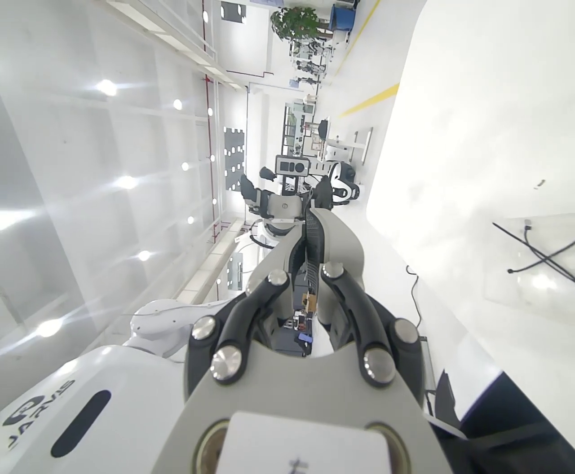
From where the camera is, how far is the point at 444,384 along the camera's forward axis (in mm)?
692

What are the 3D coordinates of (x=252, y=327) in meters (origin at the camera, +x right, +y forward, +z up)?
(-0.018, 0.068, -0.036)

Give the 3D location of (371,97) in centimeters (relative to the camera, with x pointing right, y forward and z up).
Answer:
(90.0, 267.8, 166.8)

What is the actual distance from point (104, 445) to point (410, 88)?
0.885 metres

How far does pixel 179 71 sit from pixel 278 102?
269.2 centimetres

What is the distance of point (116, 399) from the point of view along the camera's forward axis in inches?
12.11

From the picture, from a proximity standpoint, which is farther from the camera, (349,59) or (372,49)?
(349,59)

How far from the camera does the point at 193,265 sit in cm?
660.3

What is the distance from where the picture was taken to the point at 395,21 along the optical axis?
2185 mm

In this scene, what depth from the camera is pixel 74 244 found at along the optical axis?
11.992 feet

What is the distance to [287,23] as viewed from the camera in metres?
4.221

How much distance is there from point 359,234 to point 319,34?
465.0 cm

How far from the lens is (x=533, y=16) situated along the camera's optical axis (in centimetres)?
24.2

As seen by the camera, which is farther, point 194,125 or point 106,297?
point 194,125

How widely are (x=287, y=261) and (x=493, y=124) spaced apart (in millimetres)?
370

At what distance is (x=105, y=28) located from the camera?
142.69 inches

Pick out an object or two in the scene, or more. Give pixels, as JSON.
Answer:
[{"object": "clear plastic sheet", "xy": [517, 287]}]

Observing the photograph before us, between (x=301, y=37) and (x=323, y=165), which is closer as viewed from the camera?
(x=323, y=165)
